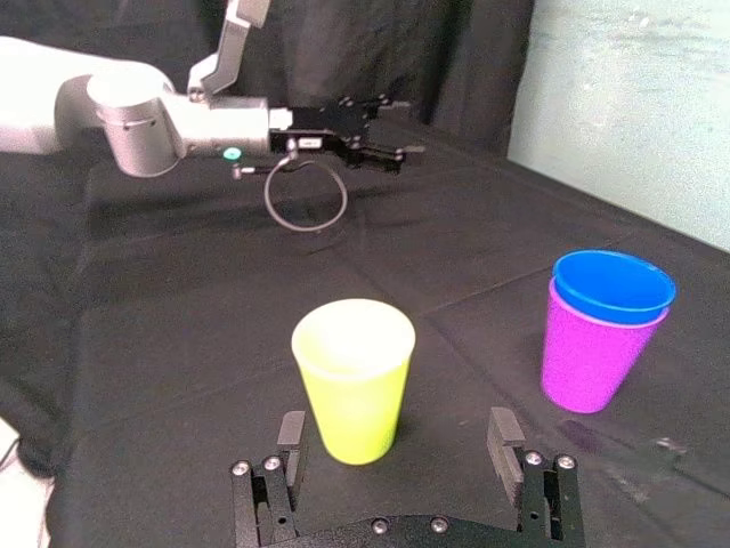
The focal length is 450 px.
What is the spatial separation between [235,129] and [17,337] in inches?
34.50

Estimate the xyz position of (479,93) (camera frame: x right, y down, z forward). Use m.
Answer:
(0.223, -0.381, 0.905)

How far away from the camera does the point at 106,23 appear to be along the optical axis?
27.17 inches

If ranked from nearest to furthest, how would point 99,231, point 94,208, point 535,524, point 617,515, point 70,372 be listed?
point 535,524
point 617,515
point 70,372
point 99,231
point 94,208

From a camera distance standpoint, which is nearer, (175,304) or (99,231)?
(175,304)

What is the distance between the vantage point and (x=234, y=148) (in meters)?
0.42

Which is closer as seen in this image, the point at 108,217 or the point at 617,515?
the point at 617,515

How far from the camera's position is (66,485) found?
257 millimetres

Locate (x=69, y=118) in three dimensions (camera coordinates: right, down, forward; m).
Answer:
(-0.268, -0.146, 0.397)

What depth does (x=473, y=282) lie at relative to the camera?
0.42 m

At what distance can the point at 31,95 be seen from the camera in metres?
0.37

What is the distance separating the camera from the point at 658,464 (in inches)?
10.31

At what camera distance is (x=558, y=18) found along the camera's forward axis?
0.86 m

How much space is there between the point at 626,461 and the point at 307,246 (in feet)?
1.13

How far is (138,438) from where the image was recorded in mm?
282

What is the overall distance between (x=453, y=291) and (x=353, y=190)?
0.26 m

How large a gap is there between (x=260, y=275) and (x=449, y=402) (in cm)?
22.7

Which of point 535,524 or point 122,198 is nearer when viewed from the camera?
point 535,524

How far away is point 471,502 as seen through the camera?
0.24m

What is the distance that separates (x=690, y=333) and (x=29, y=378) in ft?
3.96

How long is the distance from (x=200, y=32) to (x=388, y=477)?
29.84 inches

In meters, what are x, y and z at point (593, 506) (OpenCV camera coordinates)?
(0.122, 0.122, 0.242)

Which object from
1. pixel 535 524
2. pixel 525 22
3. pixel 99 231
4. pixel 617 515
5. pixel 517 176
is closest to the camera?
pixel 535 524
